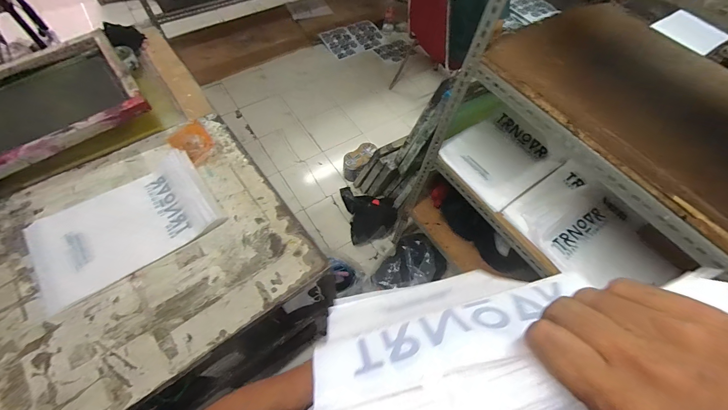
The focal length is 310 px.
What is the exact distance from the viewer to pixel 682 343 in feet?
0.452

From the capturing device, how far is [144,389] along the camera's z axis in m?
0.586

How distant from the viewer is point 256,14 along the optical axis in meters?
2.274

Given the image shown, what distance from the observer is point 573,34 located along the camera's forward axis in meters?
0.839

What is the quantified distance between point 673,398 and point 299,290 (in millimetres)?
663

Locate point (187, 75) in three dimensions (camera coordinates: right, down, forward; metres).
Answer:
(-0.579, -0.423, 1.023)

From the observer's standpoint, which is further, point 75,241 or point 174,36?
point 174,36

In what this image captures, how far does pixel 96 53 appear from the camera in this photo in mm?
963

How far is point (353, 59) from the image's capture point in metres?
2.325

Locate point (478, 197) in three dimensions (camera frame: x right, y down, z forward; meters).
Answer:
(0.335, -0.023, 0.917)

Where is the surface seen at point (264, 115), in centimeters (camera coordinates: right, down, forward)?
(-64.5, -58.3, 203.5)

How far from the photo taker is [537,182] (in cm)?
93.3

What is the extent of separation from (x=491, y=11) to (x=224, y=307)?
0.828m

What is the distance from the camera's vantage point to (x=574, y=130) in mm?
599

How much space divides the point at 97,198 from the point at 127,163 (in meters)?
0.116

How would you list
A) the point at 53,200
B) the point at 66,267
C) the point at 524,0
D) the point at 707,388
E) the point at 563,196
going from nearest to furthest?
the point at 707,388
the point at 66,267
the point at 53,200
the point at 563,196
the point at 524,0

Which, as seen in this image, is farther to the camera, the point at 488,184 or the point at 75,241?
the point at 488,184

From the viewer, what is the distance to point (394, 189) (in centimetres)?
158.4

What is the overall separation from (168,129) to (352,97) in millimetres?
1496

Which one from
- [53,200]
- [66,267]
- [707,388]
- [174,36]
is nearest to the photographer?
[707,388]

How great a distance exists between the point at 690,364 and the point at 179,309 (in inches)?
30.43

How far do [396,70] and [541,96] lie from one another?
180.1cm

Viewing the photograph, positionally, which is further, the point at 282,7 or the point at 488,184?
the point at 282,7
